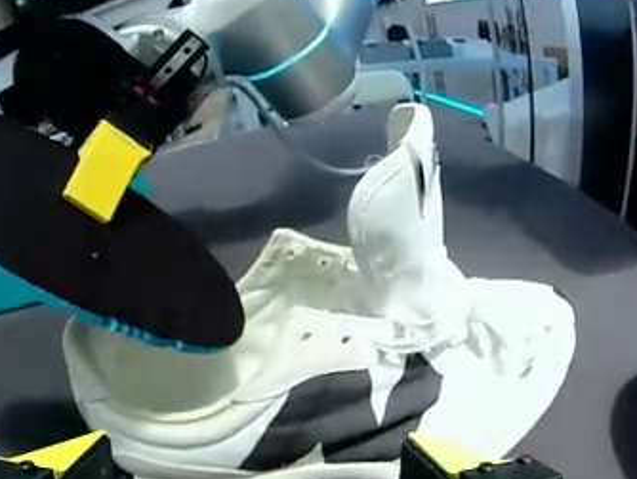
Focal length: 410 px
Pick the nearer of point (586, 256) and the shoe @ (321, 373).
the shoe @ (321, 373)
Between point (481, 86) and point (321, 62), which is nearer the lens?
point (321, 62)
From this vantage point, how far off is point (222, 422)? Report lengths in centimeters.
14.5 centimeters
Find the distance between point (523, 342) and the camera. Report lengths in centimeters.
18.6 centimeters
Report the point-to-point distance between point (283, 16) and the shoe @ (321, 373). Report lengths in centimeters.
30.6 centimeters
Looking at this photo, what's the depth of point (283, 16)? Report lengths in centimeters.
32.2 centimeters
